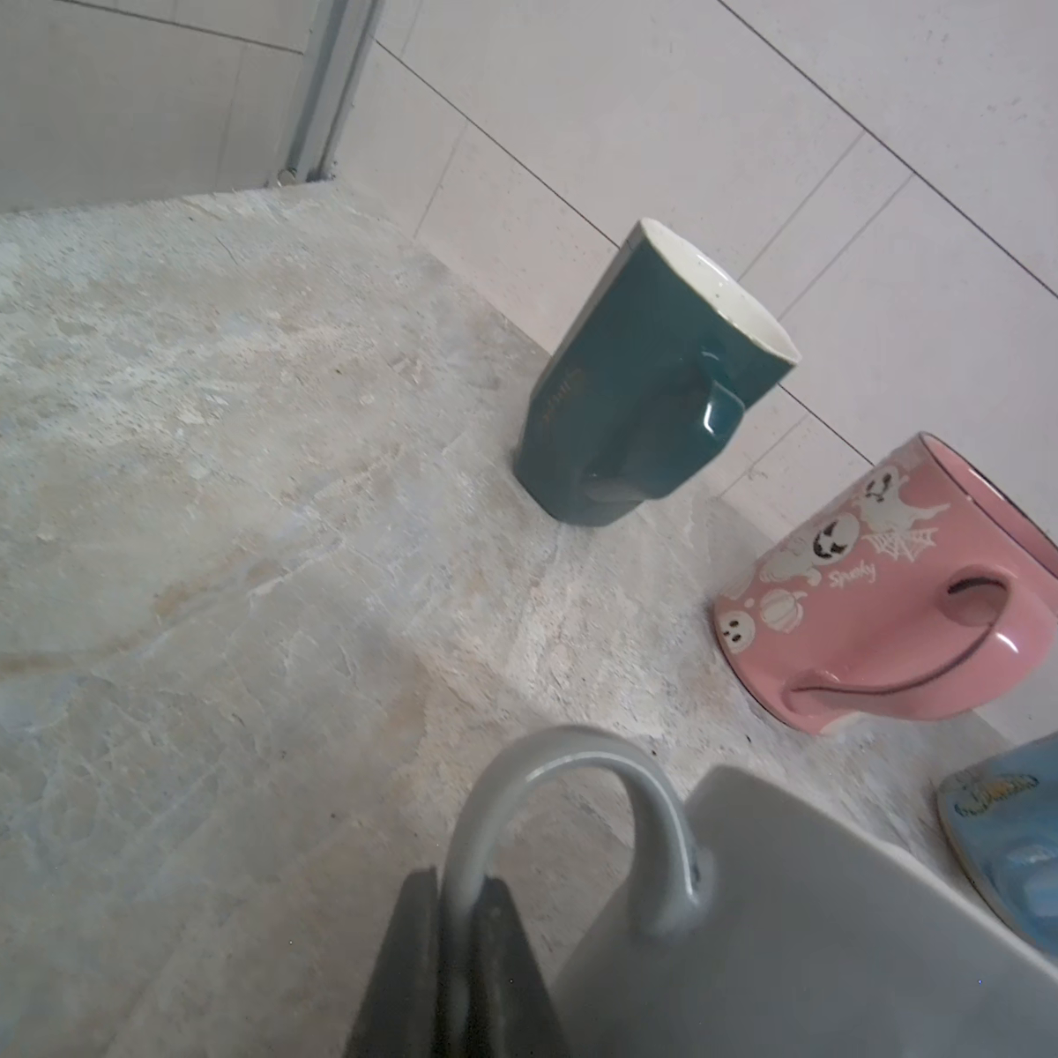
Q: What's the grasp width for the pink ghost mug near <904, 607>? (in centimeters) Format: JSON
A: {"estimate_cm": 9.5}
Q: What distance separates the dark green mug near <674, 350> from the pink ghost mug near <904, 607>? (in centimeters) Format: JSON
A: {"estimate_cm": 13.4}
